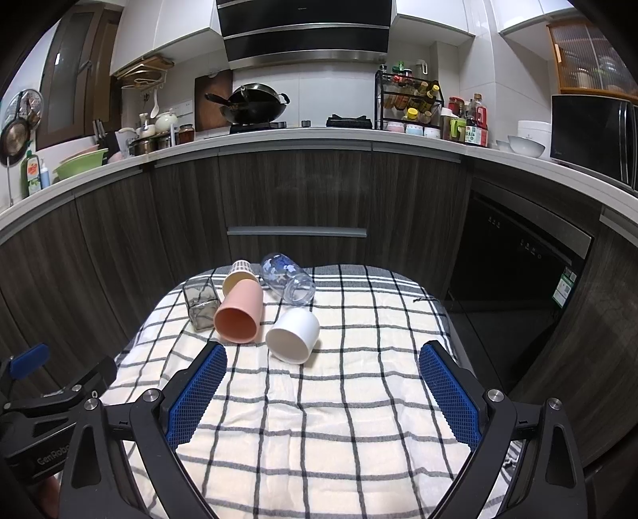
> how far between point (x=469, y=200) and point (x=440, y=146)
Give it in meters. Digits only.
0.239
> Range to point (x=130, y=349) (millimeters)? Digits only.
333
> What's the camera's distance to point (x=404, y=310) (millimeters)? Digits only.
452
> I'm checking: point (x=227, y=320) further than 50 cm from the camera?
Nope.
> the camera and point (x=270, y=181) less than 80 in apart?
Yep.
